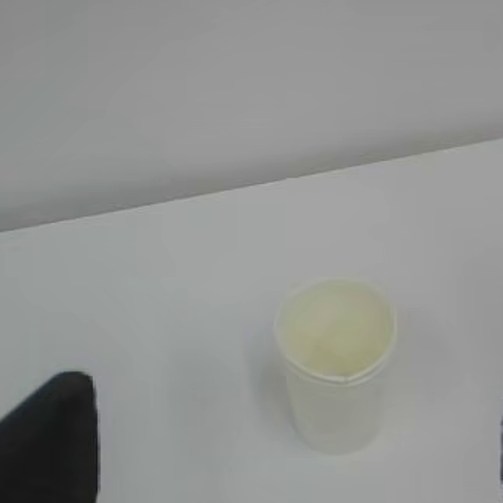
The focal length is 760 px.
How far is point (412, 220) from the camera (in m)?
0.611
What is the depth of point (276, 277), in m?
0.572
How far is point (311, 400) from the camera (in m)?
0.417
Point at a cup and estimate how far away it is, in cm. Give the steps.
Pixel: (336, 325)
Edges: (335, 279), (335, 452)
Span in the image = 452 − 279 = 173 px
Actual span ≈ 10.2 cm
Distance = focal length × actual span / span in the image = 760 × 10.2 / 173 = 44.8 cm
